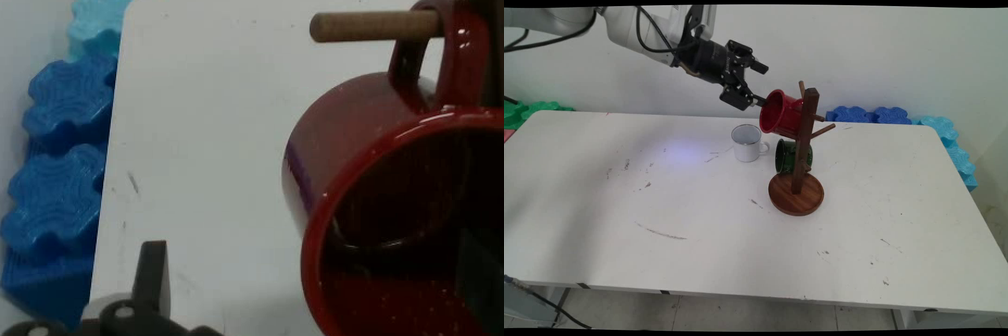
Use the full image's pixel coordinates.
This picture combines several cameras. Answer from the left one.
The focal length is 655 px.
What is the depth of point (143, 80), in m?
0.694
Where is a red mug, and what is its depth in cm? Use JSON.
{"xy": [400, 221], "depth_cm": 29.4}
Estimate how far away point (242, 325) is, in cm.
49.3
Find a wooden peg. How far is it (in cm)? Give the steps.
Pixel: (367, 24)
Endpoints: (309, 27), (441, 24)
Size in the image = √((441 − 309)² + (27 − 24)²) = 132 px
Physical size ≈ 4.5 cm
Depth = focal length × physical size / size in the image = 655 × 4.5 / 132 = 22.3 cm
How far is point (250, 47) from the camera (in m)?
0.669
